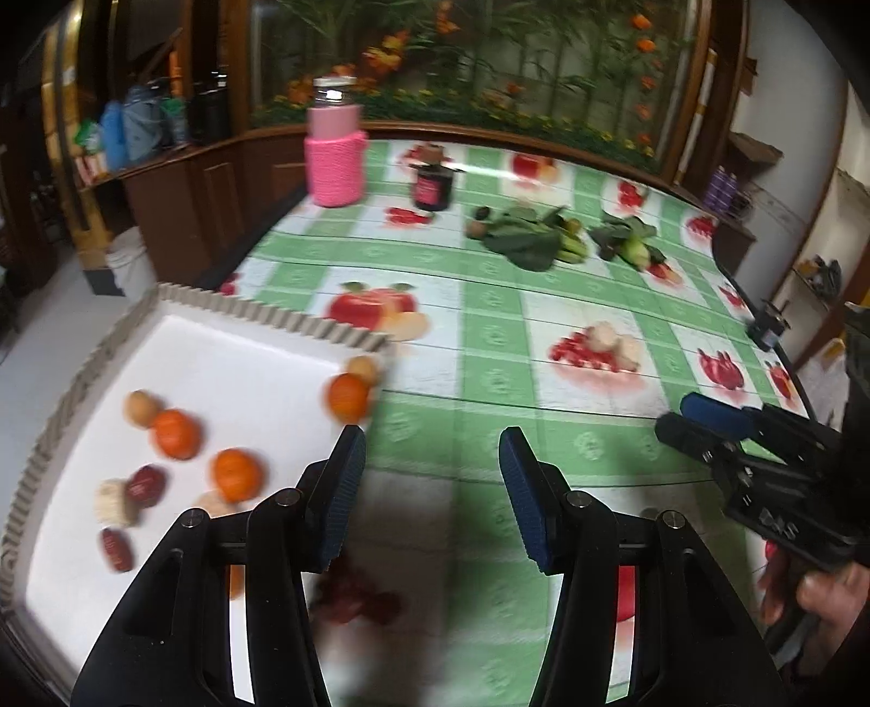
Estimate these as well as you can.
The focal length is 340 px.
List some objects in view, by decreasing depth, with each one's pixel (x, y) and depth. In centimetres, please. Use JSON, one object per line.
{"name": "green leafy vegetable", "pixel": [628, 236], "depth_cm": 39.5}
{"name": "green leafy vegetable", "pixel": [531, 242], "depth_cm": 35.5}
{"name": "pink bottle", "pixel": [335, 144], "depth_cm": 35.2}
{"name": "orange fruit", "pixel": [347, 394], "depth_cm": 19.0}
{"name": "orange fruit", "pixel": [175, 433], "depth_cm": 15.1}
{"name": "orange fruit", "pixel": [237, 475], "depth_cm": 14.8}

